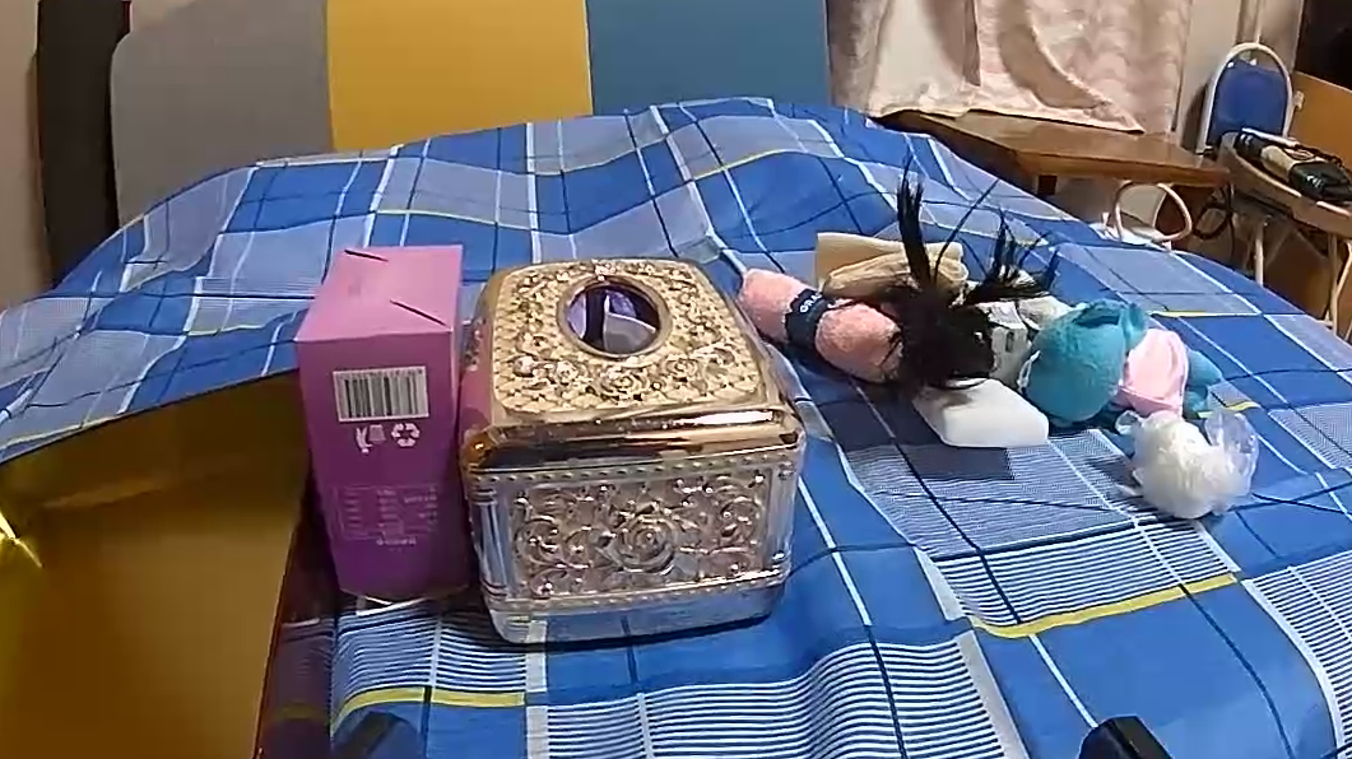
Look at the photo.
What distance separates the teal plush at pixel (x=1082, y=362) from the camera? 42.8 cm
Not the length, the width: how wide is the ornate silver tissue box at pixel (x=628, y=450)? 11.8 cm
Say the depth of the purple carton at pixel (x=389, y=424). 26.6 cm
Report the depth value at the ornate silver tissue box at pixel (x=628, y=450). 25.7 cm
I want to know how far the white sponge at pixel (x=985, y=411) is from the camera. 40.2 cm
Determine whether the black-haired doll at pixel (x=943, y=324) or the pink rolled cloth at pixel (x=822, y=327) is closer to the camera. the black-haired doll
